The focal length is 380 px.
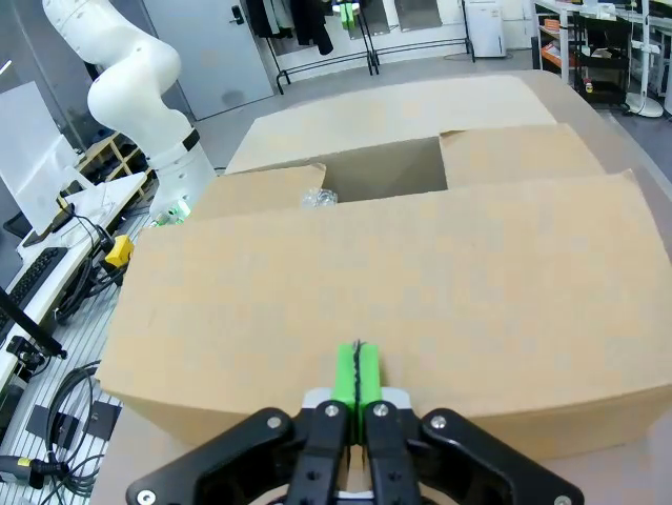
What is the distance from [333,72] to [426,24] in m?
0.96

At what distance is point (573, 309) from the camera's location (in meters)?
0.14

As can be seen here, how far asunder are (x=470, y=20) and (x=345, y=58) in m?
1.16

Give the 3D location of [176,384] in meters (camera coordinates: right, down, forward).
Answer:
(-0.079, 0.065, 0.171)

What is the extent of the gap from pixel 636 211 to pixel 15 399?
974 mm

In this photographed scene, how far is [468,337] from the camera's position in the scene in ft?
0.48

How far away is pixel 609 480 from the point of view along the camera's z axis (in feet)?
0.52

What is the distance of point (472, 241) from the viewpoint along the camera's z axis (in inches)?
6.64

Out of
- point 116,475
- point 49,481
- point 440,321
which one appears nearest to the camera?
point 440,321

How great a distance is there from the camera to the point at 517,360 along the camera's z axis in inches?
5.30

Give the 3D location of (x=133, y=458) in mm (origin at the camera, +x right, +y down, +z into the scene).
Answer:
(-192, 194, 289)

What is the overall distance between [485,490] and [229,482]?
6.3 cm

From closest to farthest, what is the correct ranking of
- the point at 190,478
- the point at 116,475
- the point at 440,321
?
the point at 190,478
the point at 440,321
the point at 116,475

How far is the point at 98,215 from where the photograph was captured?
34.04 inches

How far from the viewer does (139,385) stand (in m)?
0.18

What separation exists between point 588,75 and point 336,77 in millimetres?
2104

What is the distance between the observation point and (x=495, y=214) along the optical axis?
175 millimetres

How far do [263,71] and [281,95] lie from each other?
0.28 m

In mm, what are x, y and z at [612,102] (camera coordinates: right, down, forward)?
(1688, -923, 1760)

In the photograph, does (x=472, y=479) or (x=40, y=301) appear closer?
(x=472, y=479)

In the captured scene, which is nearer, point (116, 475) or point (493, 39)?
point (116, 475)

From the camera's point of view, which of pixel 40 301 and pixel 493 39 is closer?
pixel 40 301

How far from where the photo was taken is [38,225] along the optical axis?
65.7 centimetres
